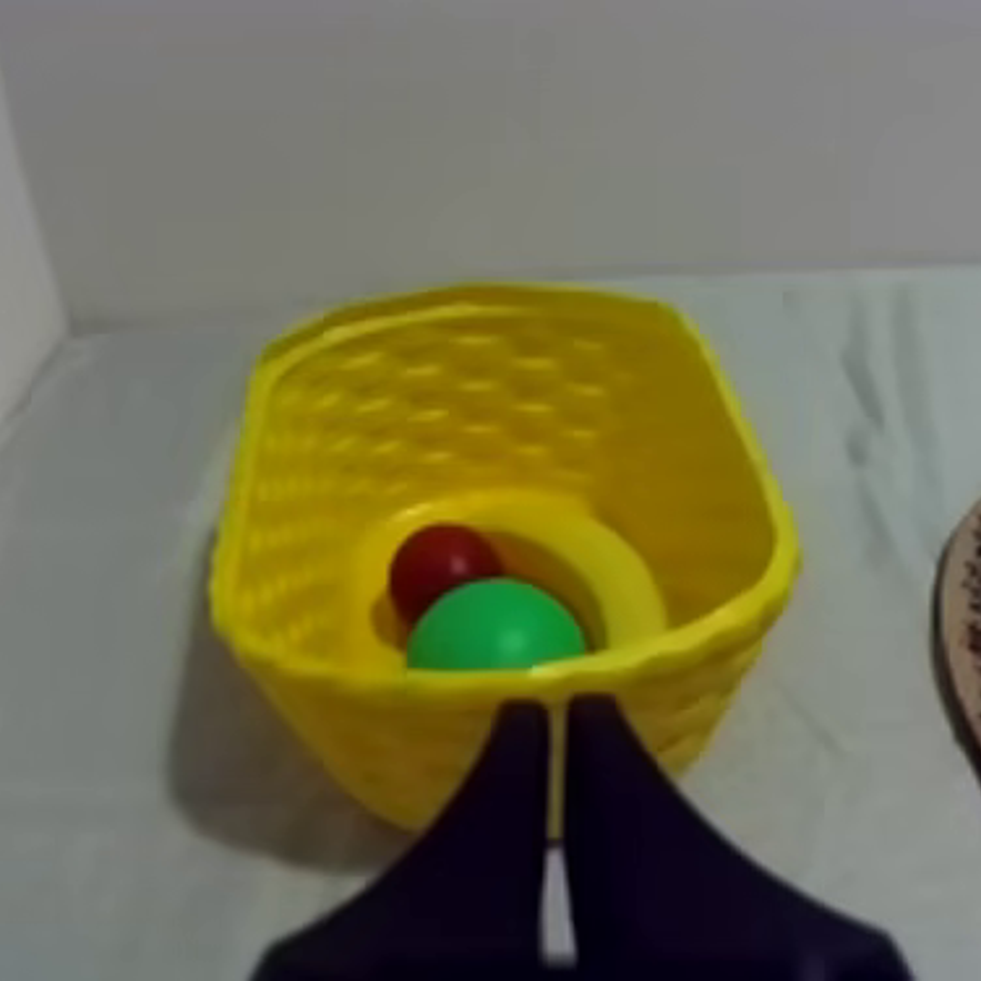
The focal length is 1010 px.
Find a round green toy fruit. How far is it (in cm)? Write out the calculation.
Location: (499, 627)
Edge pixels: (416, 624), (577, 624)
Size in the image = 577 - 416 = 161 px
Actual size ~ 6.0 cm
Depth = focal length * actual size / size in the image = 1010 * 6.0 / 161 = 37.6 cm
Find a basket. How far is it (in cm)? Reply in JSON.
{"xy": [517, 410], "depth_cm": 47.8}
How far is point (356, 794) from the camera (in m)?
0.346
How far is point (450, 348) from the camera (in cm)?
46.5
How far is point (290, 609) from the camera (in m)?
0.396
